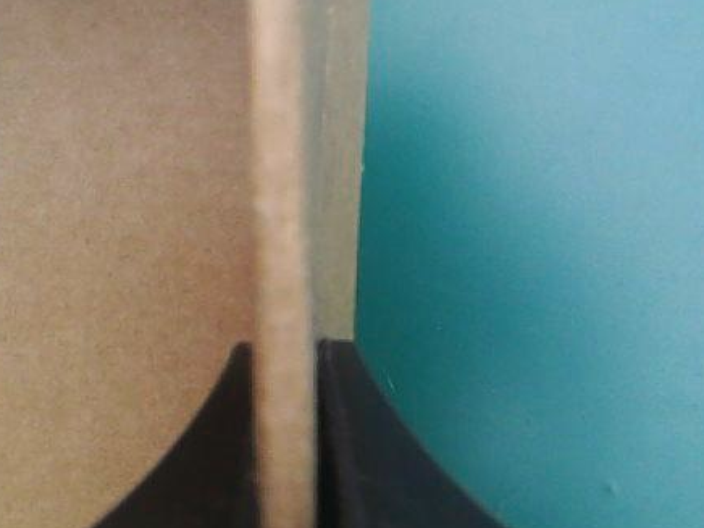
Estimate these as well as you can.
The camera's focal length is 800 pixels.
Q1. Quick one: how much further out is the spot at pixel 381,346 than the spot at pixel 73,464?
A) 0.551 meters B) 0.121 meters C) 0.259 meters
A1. B

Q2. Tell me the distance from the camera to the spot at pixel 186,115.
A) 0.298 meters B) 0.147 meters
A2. B

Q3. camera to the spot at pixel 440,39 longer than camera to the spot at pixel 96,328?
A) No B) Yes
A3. B

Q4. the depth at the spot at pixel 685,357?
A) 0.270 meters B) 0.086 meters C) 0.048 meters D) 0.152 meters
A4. A

